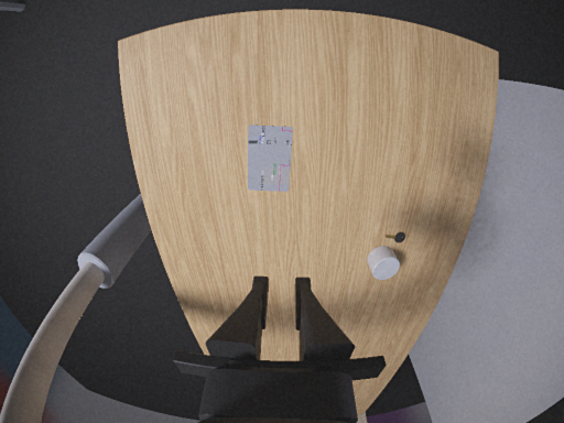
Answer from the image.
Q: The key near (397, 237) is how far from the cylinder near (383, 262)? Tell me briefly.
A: 4.8 cm
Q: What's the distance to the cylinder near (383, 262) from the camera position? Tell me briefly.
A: It's 35.0 cm away.
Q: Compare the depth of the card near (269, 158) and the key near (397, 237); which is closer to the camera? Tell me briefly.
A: Pretty sure it's the card.
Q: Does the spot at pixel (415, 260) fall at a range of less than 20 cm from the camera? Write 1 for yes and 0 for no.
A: 0
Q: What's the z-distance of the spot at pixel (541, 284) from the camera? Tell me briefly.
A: 38.2 cm.
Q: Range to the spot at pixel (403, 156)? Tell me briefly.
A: It's 30.6 cm away.
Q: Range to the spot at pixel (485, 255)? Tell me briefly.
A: The depth is 64.2 cm.
